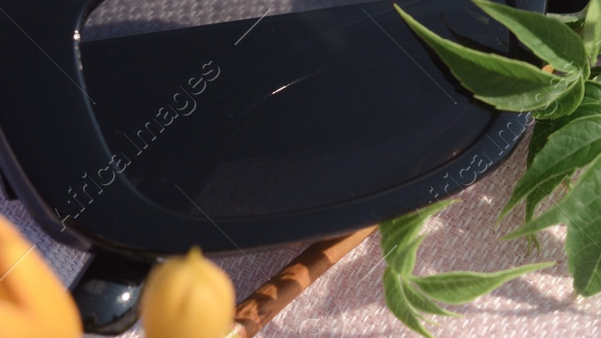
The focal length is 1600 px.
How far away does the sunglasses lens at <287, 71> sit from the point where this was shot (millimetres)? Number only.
199

